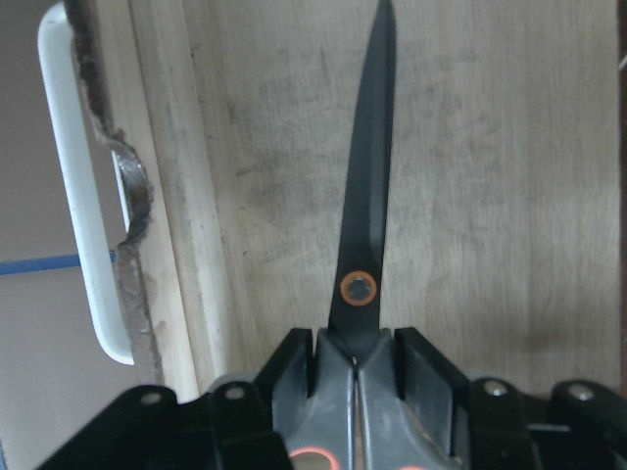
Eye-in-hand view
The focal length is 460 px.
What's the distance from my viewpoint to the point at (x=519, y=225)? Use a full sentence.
The camera's distance to the point at (x=519, y=225) comes out to 22.4 cm.
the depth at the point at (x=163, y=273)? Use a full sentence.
From the lens, the point at (x=163, y=273) is about 19.4 cm away.
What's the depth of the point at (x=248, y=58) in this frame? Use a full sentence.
From the lens, the point at (x=248, y=58) is about 22.5 cm away.
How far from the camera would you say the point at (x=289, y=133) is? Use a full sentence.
Judging by eye, the point at (x=289, y=133) is 22.9 cm from the camera.
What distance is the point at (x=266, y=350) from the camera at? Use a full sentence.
From the lens, the point at (x=266, y=350) is about 25.0 cm away.
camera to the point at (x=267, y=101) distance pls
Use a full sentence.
The camera sees the point at (x=267, y=101) at a depth of 22.8 cm.
